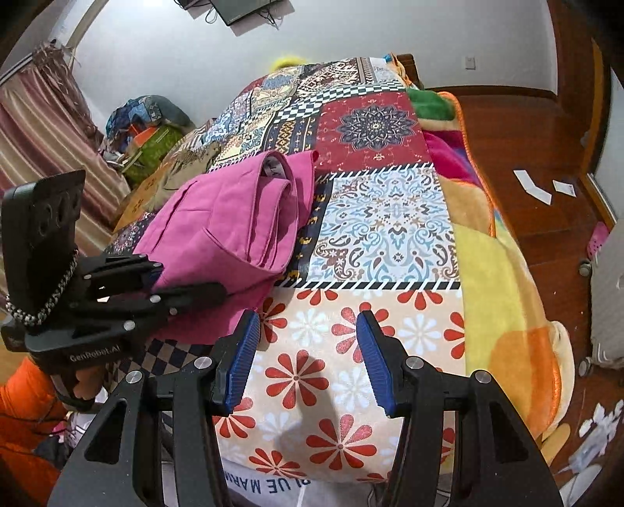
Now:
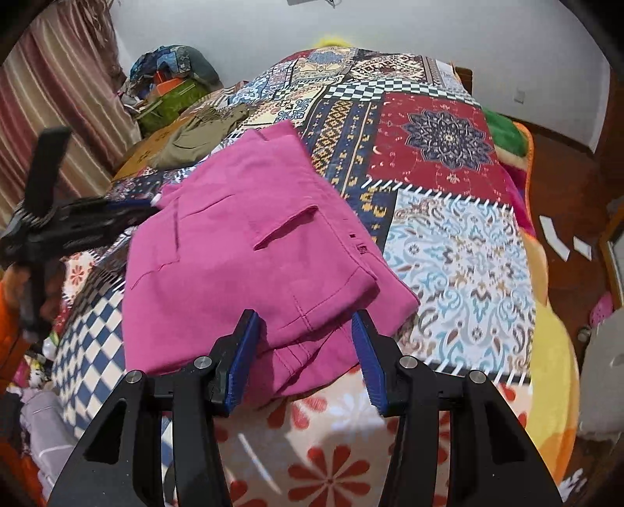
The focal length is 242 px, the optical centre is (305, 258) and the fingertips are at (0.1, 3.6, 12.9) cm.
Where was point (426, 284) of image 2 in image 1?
[352, 233]
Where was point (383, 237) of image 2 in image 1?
[322, 215]
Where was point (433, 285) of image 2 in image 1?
[358, 232]
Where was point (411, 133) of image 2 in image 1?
[343, 132]
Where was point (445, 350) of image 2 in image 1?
[372, 273]
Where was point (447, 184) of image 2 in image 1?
[374, 162]
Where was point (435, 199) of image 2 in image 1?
[363, 176]
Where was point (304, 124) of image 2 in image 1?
[261, 149]
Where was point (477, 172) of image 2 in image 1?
[400, 145]
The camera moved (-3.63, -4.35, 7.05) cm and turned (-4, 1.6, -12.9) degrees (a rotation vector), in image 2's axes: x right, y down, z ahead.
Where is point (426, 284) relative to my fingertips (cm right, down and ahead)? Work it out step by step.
Same point in image 1: (352, 233)
Lens distortion: too large to triangulate
Depth ≈ 14.1 cm
Right of the camera ≈ 7.8 cm
Down from the camera ≈ 1.7 cm
Offset = (right, down, depth) - fingertips = (7.8, 1.7, 14.1) - (0.1, 3.6, 12.9) = (7.7, -1.9, 1.2) cm
Between the fingers? no
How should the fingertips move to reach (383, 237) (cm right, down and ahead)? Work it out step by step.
Same point in image 1: (322, 215)
Lens distortion: small
With the camera's turn undone = (322, 215) rotated by (4, -1.6, 12.9) degrees = (327, 202)
Disparity in x = 327 - 383 = -56 px
Pixels from centre = 327 - 305 = 22 px
Depth = (focal length * move right - pixels from centre * move ahead) / disparity = (242 * (-3.63) - 22 * 7.05) / (-56) = (-878.46 - 155.1) / (-56) = -1033.56 / (-56) = 18.5 cm
Right of the camera ≈ 6.2 cm
Down from the camera ≈ -1.6 cm
Offset = (right, down, depth) - fingertips = (6.2, -1.6, 18.5) - (0.1, 3.6, 12.9) = (6.1, -5.2, 5.6) cm
Between the fingers? no
